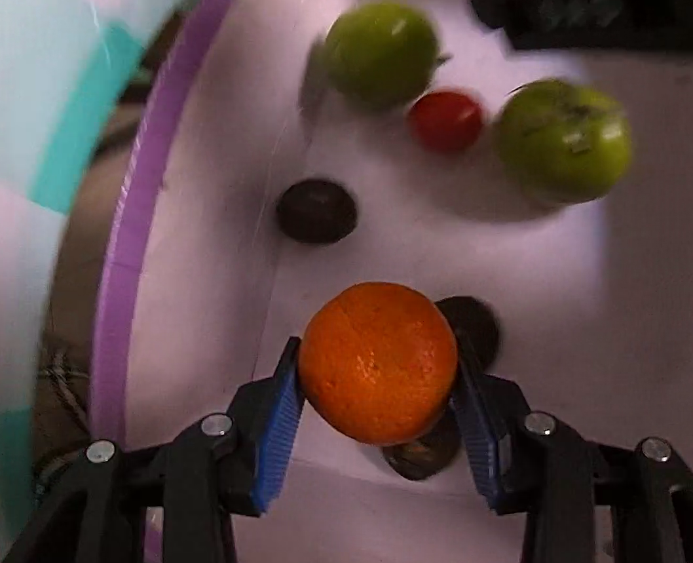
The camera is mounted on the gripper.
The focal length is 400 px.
1. closest to cam between the spot at pixel [645, 267] and the spot at pixel [434, 10]?
The spot at pixel [645, 267]
2. Which object lies further away from the lens, the spot at pixel [300, 457] or the small red tomato located at [443, 120]?
The spot at pixel [300, 457]
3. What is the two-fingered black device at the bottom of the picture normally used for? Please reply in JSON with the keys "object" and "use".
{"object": "gripper", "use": "grasping and holding objects"}
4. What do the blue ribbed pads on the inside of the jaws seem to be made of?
They seem to be made of a flexible rubber or plastic.
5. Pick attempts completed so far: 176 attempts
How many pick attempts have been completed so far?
176 attempts
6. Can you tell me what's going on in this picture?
A black gripper with blue pads is holding an orange citrus fruit above a pale surface where green, red and dark round items are scattered.
7. How much farther than the orange mandarin located at [378, 364] is the spot at pixel [655, 111] from the camera?
6.8 centimetres
